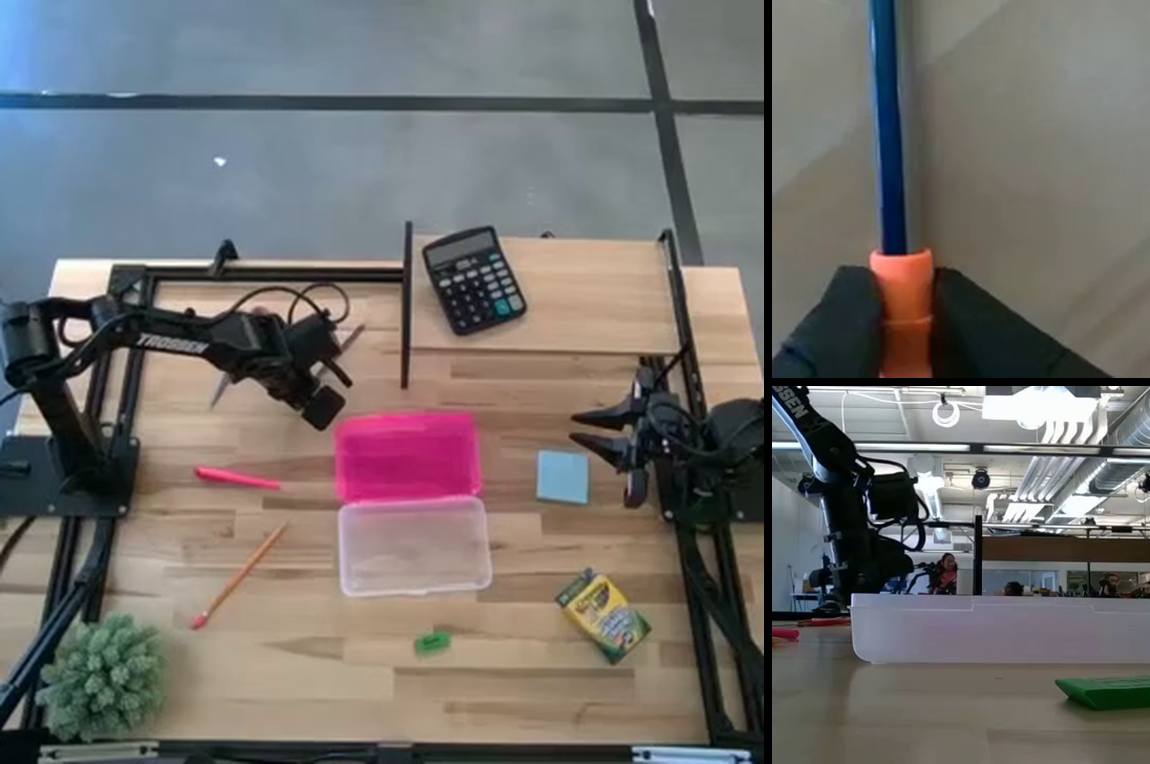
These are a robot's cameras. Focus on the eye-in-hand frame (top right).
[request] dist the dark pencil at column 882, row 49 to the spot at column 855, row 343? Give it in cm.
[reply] 4.6 cm
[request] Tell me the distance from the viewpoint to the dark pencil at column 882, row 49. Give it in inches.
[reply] 3.8 in
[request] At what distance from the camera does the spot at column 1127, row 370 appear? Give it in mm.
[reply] 112 mm
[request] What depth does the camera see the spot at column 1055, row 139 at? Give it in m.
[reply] 0.105 m
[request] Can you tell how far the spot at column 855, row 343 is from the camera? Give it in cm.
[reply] 7.5 cm
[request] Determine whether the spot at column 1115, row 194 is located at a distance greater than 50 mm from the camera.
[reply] Yes
